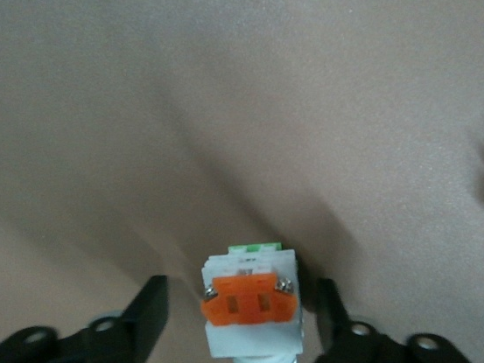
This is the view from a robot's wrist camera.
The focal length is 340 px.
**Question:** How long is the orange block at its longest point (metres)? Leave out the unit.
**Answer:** 0.034

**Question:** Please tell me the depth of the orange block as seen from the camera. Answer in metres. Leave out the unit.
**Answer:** 0.124

